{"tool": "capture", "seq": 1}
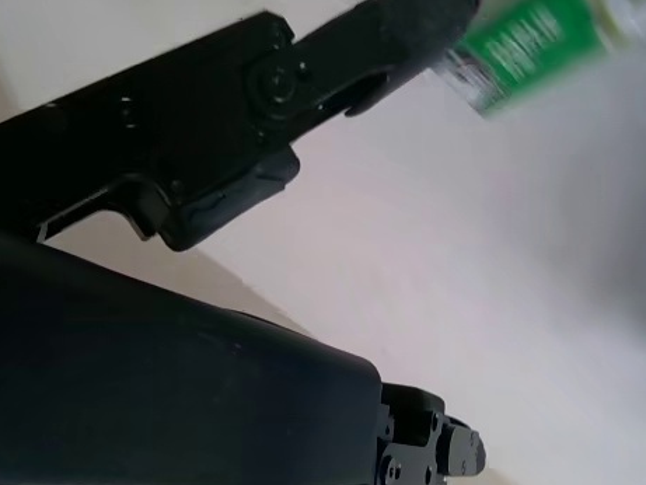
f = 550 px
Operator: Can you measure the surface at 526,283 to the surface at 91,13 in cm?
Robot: 32
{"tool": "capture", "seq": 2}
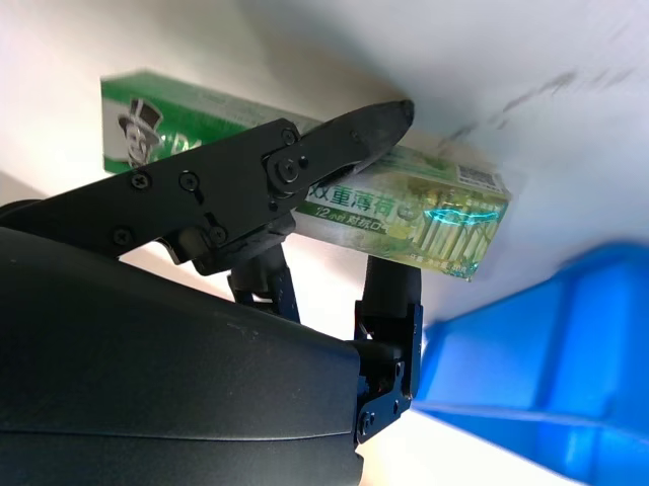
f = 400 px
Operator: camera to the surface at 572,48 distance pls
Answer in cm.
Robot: 12
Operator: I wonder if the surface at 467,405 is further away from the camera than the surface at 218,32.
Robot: yes
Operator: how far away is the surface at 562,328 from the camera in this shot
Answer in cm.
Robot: 19
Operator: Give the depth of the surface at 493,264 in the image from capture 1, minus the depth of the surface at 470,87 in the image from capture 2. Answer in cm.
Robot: 17
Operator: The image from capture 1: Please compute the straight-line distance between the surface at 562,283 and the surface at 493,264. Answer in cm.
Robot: 4
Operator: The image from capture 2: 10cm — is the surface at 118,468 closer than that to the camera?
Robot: yes
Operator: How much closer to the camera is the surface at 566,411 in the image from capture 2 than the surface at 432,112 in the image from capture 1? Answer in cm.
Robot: 10
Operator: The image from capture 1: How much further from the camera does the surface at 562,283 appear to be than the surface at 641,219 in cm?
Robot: 5
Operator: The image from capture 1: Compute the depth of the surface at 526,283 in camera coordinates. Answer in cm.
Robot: 30
